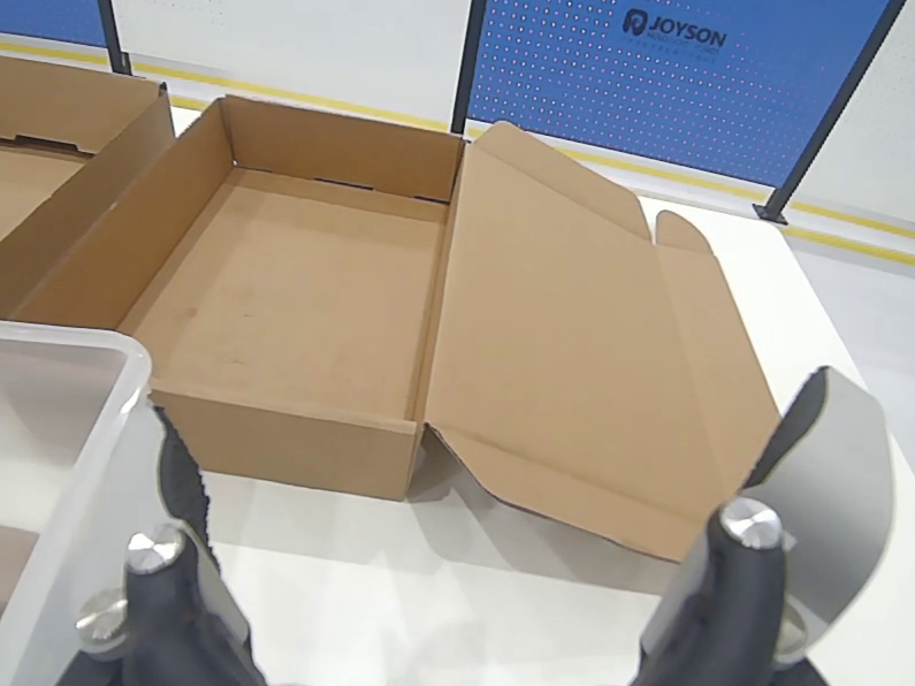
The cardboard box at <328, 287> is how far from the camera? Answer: 16.4 inches.
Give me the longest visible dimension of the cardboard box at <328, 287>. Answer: 19.0 inches.
